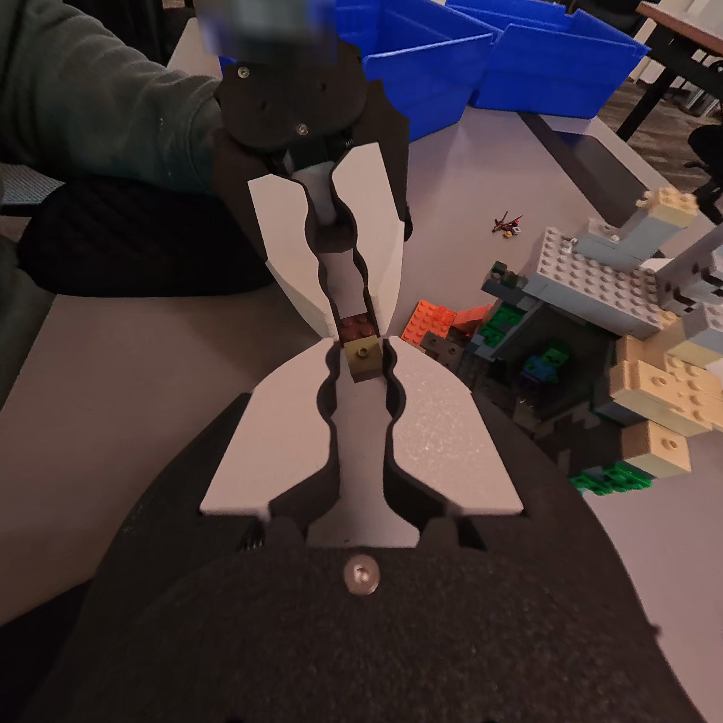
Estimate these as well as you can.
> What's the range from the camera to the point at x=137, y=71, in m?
0.232
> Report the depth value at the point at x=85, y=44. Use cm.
22.7
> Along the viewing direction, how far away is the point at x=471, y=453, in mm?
75
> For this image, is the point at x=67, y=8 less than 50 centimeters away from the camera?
Yep.
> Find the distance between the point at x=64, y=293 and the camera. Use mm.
212
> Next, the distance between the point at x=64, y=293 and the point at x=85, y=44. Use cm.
19.1
